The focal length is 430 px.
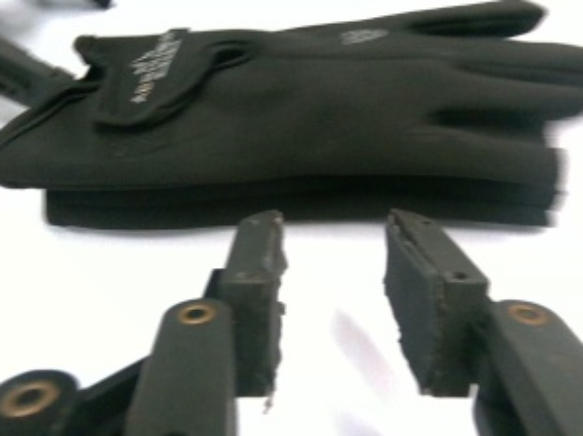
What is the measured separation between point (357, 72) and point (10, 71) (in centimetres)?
13.8

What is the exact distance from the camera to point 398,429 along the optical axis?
0.370 ft

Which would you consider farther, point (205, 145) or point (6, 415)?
point (205, 145)

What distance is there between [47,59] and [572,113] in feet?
0.814

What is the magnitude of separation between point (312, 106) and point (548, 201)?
87mm

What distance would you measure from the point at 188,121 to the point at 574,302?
0.141 metres

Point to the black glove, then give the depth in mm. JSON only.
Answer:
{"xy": [295, 113], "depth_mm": 145}

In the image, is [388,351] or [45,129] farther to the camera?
[45,129]

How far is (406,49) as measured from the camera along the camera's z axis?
0.525 ft

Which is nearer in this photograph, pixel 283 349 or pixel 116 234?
pixel 283 349

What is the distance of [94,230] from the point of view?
0.523 ft

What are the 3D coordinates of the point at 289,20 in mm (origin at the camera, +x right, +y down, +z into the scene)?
(-1, -106, 226)

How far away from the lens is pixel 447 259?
7.7 cm

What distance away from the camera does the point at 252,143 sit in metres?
0.147

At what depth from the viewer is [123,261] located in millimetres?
151

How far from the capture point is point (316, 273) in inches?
5.55

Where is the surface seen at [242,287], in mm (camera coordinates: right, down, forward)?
(-8, 12, 72)

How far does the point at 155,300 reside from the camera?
14.2 cm
